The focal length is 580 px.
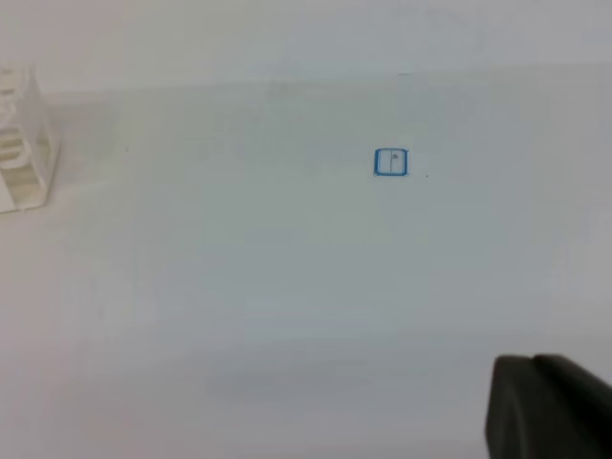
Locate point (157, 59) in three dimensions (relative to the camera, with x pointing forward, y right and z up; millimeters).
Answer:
(512, -121, 163)

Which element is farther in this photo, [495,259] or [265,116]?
[265,116]

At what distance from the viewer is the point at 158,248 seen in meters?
0.36

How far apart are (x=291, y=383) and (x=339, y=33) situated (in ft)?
1.10

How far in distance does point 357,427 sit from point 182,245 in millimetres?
161

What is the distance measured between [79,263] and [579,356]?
28.3 cm

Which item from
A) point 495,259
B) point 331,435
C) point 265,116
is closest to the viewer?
point 331,435

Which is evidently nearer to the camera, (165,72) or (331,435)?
(331,435)

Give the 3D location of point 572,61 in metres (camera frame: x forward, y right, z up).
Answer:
(0.518, 0.244, 0.163)

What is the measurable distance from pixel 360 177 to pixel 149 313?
17.8 centimetres

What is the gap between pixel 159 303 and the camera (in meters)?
0.33

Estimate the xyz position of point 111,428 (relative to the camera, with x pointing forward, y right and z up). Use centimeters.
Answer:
(27.0, -8.5, -8.4)

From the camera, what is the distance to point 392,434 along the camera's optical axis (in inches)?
10.48

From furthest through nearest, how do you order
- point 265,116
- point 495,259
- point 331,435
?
point 265,116 → point 495,259 → point 331,435

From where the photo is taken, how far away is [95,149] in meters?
0.45

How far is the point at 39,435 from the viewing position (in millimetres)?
267

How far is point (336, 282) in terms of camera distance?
33.7 centimetres

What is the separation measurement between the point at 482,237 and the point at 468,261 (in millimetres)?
25

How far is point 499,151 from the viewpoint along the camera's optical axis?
434 millimetres

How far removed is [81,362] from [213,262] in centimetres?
9.4

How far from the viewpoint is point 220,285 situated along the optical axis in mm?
337

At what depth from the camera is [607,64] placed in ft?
1.69

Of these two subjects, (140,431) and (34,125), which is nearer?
(140,431)
